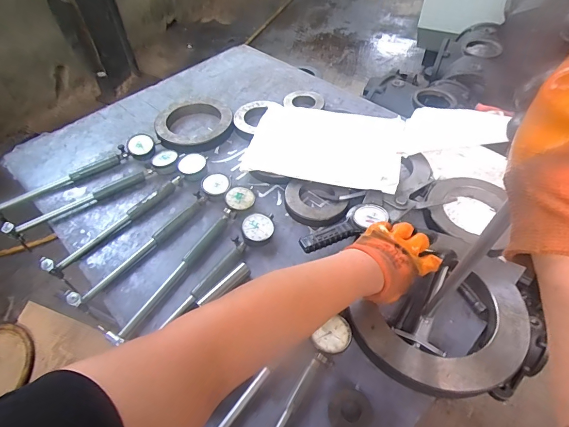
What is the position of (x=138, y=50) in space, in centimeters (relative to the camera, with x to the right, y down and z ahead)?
(-81.5, -90.6, 196.0)

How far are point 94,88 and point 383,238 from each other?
6.892 feet

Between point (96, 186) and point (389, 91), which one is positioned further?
point (389, 91)

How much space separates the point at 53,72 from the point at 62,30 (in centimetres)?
23.1

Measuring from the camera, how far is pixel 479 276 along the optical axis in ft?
1.747

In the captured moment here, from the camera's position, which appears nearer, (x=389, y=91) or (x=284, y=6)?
(x=389, y=91)

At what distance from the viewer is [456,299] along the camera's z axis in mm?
547

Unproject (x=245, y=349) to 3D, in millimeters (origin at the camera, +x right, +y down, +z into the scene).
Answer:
(-32, 111, 294)

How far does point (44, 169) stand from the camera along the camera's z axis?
76.1 cm

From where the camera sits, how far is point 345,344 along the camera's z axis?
19.22 inches

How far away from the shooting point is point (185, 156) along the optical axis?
72.6 centimetres

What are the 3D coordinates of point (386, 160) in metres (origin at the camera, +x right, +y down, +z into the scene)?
(0.189, -0.099, 0.684)

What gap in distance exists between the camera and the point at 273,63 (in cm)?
100.6

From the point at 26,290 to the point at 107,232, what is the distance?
0.799 m

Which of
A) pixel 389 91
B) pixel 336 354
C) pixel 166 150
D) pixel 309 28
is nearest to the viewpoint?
pixel 336 354

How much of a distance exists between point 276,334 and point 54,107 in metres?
2.110

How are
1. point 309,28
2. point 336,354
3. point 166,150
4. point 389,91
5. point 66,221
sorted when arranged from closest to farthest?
point 336,354
point 66,221
point 166,150
point 389,91
point 309,28

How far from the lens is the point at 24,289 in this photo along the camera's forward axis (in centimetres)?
116.5

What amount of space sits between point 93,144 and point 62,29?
111.2cm

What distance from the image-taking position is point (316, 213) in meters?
0.631

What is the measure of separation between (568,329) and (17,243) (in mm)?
1486

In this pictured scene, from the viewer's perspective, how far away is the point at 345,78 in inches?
71.24

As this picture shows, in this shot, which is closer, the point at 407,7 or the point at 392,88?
the point at 392,88
